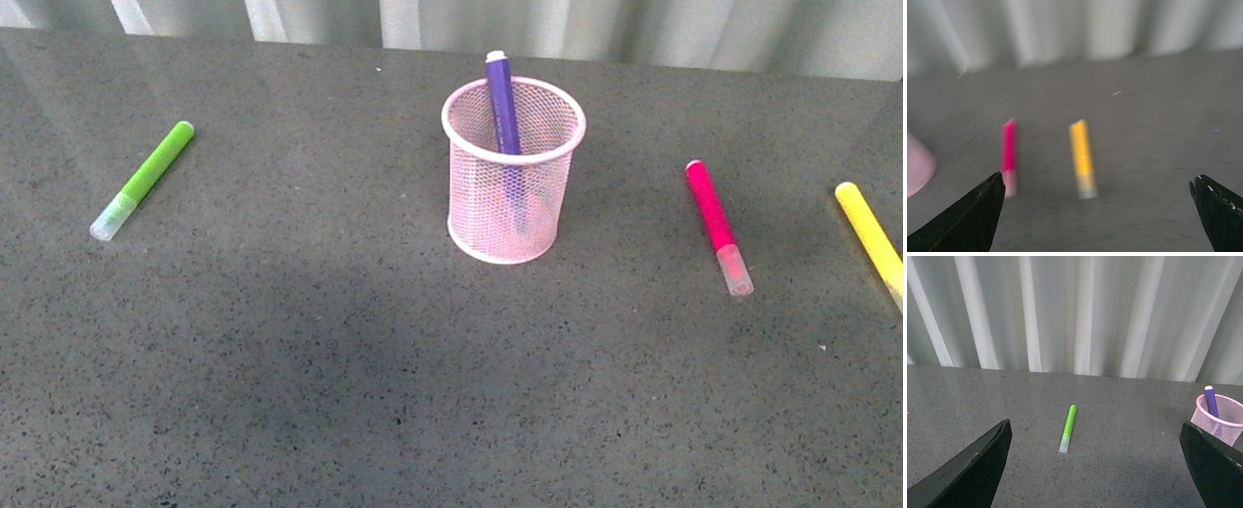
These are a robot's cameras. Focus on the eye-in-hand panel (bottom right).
**Question:** Robot, is the cup seen at (1220, 425) under 200 millimetres from your finger tips? (yes/no)
**Answer:** No.

